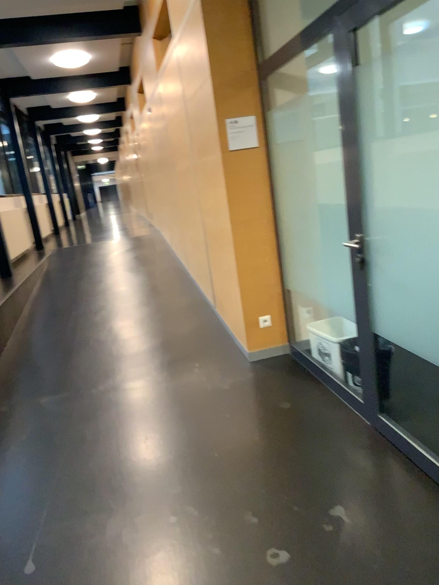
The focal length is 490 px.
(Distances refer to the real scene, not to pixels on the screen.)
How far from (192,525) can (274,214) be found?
7.29 feet

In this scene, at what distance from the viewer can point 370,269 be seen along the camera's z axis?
2334 millimetres

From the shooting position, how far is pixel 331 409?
2.83m

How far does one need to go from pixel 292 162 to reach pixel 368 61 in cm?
81

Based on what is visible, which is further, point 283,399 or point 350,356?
point 283,399

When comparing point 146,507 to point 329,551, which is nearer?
point 329,551

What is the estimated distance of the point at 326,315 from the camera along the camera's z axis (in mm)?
3078

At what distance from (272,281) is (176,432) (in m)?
1.36

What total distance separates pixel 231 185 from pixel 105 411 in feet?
5.76

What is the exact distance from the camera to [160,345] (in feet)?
13.9

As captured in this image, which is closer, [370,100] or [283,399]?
[370,100]

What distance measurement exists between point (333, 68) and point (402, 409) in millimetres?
2154

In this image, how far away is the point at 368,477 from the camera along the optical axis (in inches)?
85.7

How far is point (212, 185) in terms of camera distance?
3.83 m

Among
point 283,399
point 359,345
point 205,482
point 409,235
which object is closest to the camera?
point 409,235

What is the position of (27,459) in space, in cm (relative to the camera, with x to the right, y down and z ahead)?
(-108, 98, 274)

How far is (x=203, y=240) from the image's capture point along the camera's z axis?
15.1 ft

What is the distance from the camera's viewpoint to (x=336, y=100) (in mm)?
2318

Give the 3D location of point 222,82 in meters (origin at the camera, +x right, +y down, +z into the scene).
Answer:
(0.02, -1.38, 3.29)

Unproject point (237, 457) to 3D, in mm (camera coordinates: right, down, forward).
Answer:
(98, 870, 2473)

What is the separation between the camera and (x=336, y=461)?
2.32 meters

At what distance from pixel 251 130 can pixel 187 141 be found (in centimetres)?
121

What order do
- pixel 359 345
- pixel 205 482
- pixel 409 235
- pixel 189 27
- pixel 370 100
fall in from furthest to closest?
pixel 189 27 → pixel 359 345 → pixel 205 482 → pixel 370 100 → pixel 409 235
